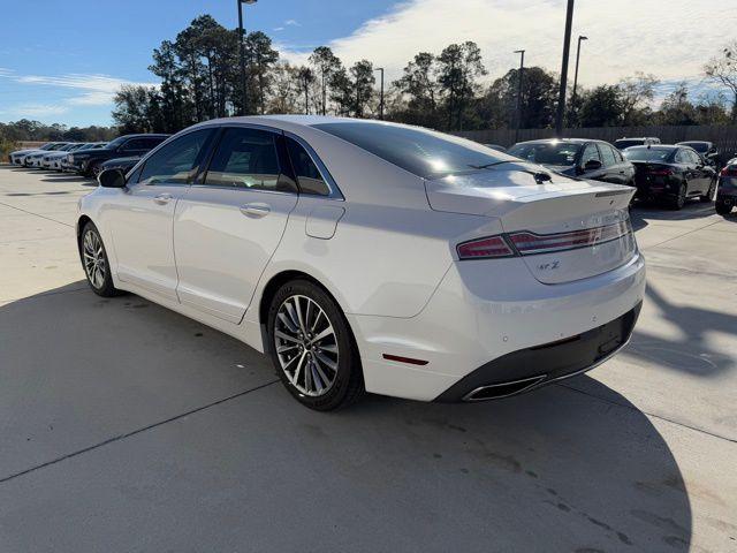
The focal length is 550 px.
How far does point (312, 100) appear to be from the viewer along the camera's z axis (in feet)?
220

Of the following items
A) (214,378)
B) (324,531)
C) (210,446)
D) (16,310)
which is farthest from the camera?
(16,310)

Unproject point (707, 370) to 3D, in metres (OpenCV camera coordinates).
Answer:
(2.30, 0.64, 3.76)

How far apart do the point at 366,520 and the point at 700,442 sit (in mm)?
1832

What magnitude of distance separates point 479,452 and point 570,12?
52.0 ft

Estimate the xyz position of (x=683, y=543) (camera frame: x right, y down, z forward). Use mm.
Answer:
(1228, 1039, 2162)

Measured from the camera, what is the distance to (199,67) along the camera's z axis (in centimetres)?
6181

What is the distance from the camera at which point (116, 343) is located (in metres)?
4.16

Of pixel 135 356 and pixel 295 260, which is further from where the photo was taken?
pixel 135 356

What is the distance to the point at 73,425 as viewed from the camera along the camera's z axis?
2.98 metres

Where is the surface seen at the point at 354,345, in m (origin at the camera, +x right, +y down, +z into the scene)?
(-0.07, 0.35, 2.81)

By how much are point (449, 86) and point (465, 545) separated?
70.4 m

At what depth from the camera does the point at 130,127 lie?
58969 mm

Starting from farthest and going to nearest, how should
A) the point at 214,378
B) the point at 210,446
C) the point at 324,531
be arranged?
the point at 214,378
the point at 210,446
the point at 324,531

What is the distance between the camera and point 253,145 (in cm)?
356

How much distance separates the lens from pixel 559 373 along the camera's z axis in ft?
8.63

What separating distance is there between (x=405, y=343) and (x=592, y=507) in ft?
3.46

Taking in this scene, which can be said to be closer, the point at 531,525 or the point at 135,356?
the point at 531,525

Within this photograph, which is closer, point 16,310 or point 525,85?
point 16,310

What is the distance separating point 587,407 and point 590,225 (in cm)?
116

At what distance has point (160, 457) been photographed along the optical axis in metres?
2.71

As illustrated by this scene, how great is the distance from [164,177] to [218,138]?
0.72 meters

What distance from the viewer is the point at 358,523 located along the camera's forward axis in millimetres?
2266
